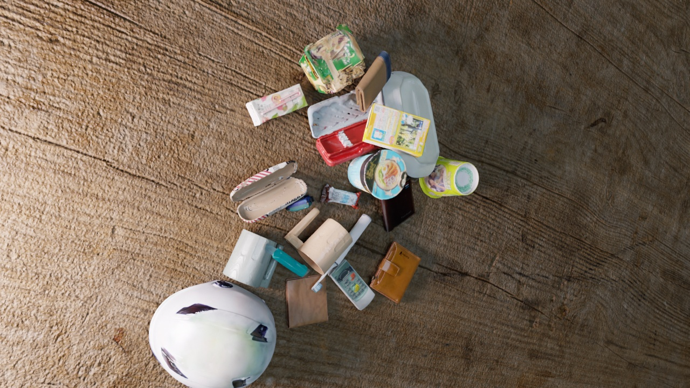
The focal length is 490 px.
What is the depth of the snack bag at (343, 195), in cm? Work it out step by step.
Edges: (321, 192), (358, 199)
Physical size ≈ 8.9 cm
Size in pixels = sqrt((358 - 321)^2 + (199 - 192)^2) = 38 px
Depth = focal length * physical size / size in pixels = 490 * 8.9 / 38 = 114.8 cm
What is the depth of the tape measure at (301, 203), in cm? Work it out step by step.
Edges: (289, 211), (312, 197)
Physical size ≈ 6.1 cm
Size in pixels = sqrt((312 - 289)^2 + (211 - 197)^2) = 27 px
Depth = focal length * physical size / size in pixels = 490 * 6.1 / 27 = 110.7 cm
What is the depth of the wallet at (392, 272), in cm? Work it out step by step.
Edges: (406, 249), (383, 295)
Physical size ≈ 13.1 cm
Size in pixels = sqrt((406 - 383)^2 + (295 - 249)^2) = 51 px
Depth = focal length * physical size / size in pixels = 490 * 13.1 / 51 = 125.9 cm
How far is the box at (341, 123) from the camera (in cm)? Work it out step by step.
Edges: (331, 97), (354, 158)
Physical size ≈ 15.1 cm
Size in pixels = sqrt((354 - 331)^2 + (158 - 97)^2) = 65 px
Depth = focal length * physical size / size in pixels = 490 * 15.1 / 65 = 113.8 cm
